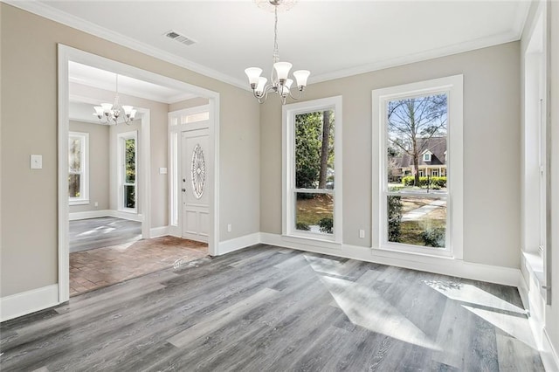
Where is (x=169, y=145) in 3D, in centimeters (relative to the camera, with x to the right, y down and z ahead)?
(-237, -88, 641)

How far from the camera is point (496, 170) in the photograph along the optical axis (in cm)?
348

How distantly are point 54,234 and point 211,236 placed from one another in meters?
2.19

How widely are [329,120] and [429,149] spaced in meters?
1.58

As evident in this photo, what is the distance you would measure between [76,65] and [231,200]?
315 centimetres

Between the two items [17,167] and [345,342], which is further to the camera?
[17,167]

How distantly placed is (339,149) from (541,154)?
2423mm

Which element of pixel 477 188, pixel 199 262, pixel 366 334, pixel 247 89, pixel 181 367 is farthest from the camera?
pixel 247 89

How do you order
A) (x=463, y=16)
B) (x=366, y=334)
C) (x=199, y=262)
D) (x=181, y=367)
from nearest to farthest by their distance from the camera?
(x=181, y=367) < (x=366, y=334) < (x=463, y=16) < (x=199, y=262)

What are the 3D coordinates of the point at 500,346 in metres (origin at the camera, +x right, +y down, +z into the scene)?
(1.66, 1.20, 2.23)

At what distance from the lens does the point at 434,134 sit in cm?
399

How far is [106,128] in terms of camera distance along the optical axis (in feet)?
29.9

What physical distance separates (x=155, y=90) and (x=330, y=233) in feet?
14.1

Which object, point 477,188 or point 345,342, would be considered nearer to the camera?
point 345,342

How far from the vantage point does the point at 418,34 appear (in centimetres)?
339

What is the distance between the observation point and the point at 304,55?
399 centimetres

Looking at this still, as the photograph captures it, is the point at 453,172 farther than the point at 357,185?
No

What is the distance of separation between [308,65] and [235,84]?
53.6 inches

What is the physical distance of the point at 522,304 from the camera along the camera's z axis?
2904 millimetres

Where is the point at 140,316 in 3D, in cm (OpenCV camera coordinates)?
(-127, 119, 271)

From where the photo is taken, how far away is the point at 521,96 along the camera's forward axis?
10.5 ft

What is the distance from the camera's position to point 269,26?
3.21 metres

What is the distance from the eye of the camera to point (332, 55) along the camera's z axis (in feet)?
13.1
